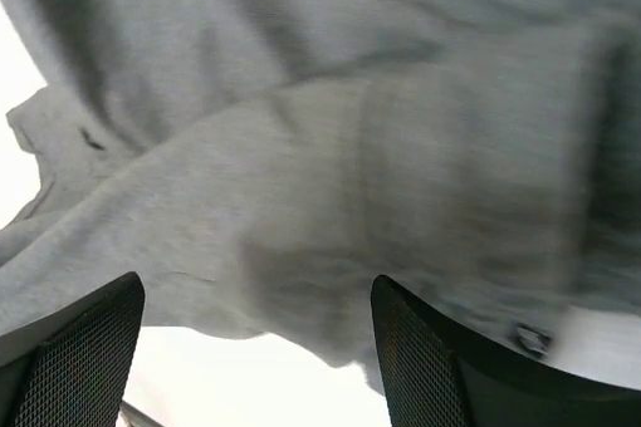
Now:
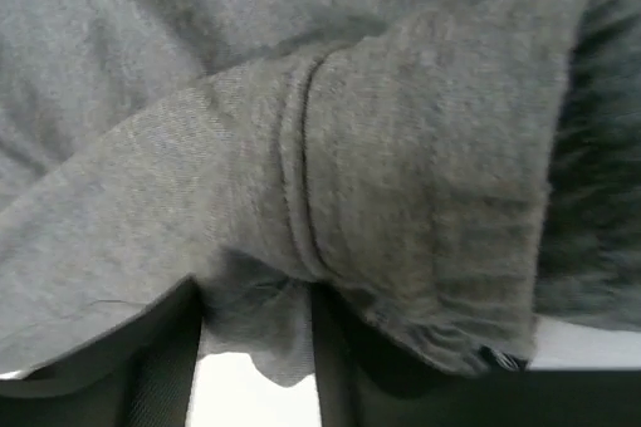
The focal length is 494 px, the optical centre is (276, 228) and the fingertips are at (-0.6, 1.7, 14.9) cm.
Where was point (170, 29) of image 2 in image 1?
[264, 41]
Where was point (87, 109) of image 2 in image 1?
[188, 103]
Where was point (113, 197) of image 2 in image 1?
[194, 180]
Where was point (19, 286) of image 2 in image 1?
[111, 249]
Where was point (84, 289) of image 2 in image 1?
[161, 259]
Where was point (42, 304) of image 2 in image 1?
[126, 268]
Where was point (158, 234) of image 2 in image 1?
[224, 217]
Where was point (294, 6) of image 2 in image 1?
[369, 29]
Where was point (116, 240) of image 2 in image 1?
[191, 217]
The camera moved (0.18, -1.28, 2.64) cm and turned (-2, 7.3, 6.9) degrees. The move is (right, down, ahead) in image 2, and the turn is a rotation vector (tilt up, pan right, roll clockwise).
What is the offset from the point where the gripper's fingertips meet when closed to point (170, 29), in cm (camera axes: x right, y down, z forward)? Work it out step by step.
In image 1: (264, 41)
Lens distortion: small
Corrected for the turn = (264, 41) rotated by (2, -7.3, -6.9) degrees = (176, 25)
Shift in x = 176 - 170 = 6 px, too small to triangulate
Depth by eye ≈ 15.2 cm
Right of the camera = (x - centre x) · depth / focal length = (170 - 276) · 15.2 / 494 = -3.3 cm
Down from the camera = (y - centre y) · depth / focal length = (29 - 228) · 15.2 / 494 = -6.1 cm
Offset = (right, down, depth) - fingertips = (-3.3, -6.1, 15.2) - (-0.6, 1.7, 14.9) = (-2.7, -7.8, 0.3) cm
Would the fingertips close on that exact spot? no
